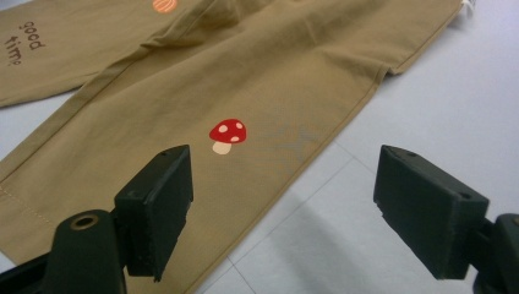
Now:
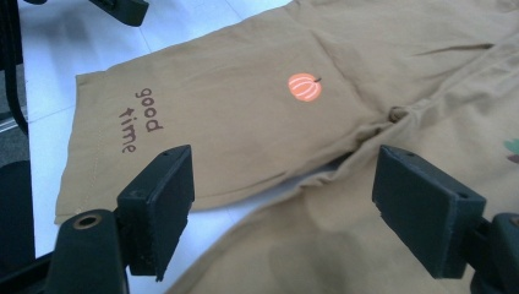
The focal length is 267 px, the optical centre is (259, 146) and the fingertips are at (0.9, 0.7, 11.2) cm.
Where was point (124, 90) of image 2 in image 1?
[8, 26]
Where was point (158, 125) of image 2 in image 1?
[40, 44]
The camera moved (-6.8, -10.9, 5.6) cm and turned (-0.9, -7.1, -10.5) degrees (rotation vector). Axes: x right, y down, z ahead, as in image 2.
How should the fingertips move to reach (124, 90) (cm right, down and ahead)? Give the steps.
Match in image 1: (8, 26)
Lens distortion: small
Without the rotation = (8, 26) rotated by (0.9, 7.1, 10.5) degrees = (85, -5)
Parallax in y = -5 - 90 = -95 px
Pixels from centre = -5 - 146 = -151 px
Depth = (focal length * move down - pixels from centre * move ahead) / parallax = (267 * (-10.9) - (-151) * 5.6) / (-95) = (-2910.3 - (-845.6)) / (-95) = -2064.7 / (-95) = 21.7 cm
Right of the camera = (x - centre x) * depth / focal length = (124 - 259) * 21.7 / 267 = -11.0 cm
Down from the camera = (y - centre y) * depth / focal length = (90 - 146) * 21.7 / 267 = -4.6 cm
From the fingertips = (right, down, depth) - fingertips = (-11.0, -4.6, 21.7) - (0.9, 0.7, 11.2) = (-11.9, -5.3, 10.5) cm
Between the fingers? no
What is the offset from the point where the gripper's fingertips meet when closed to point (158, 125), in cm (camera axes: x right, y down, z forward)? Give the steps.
Match in image 1: (40, 44)
Lens distortion: small
Without the rotation = (40, 44) rotated by (0.9, 7.1, 10.5) degrees = (109, 15)
Parallax in y = 15 - 125 = -110 px
Pixels from centre = 15 - 146 = -131 px
Depth = (focal length * move down - pixels from centre * move ahead) / parallax = (267 * (-10.9) - (-131) * 5.6) / (-110) = (-2910.3 - (-733.6)) / (-110) = -2176.7 / (-110) = 19.8 cm
Right of the camera = (x - centre x) * depth / focal length = (158 - 259) * 19.8 / 267 = -7.5 cm
Down from the camera = (y - centre y) * depth / focal length = (125 - 146) * 19.8 / 267 = -1.6 cm
From the fingertips = (right, down, depth) - fingertips = (-7.5, -1.6, 19.8) - (0.9, 0.7, 11.2) = (-8.4, -2.3, 8.6) cm
Between the fingers? no
